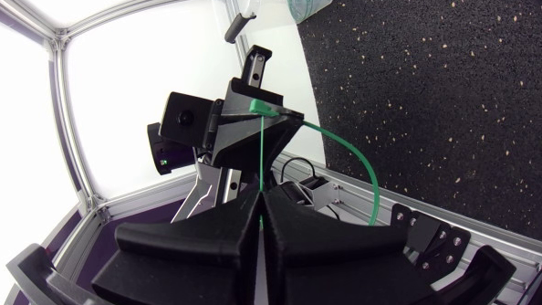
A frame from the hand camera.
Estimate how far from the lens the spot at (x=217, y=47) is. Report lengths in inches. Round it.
28
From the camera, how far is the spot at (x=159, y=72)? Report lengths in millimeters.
634
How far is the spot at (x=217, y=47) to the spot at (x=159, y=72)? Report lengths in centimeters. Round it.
24
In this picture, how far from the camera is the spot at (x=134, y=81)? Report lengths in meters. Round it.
0.60
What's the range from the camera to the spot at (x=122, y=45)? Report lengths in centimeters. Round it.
55
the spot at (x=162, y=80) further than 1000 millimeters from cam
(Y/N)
N
